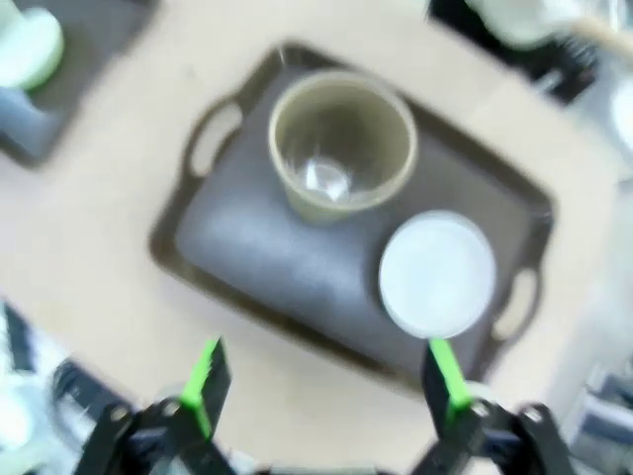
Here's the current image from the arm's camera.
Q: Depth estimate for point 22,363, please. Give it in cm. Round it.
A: about 44 centimetres
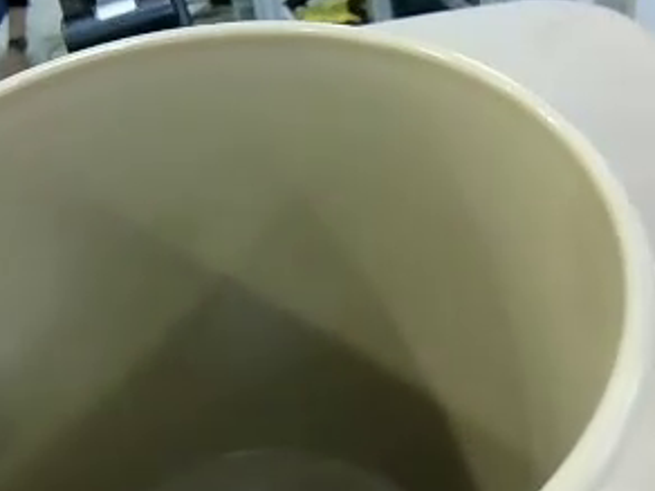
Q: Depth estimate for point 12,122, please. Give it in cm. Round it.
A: about 11 centimetres
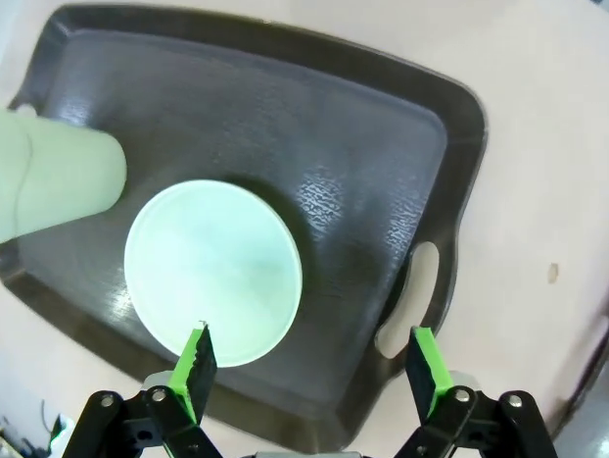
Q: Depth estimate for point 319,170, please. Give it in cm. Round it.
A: about 24 centimetres
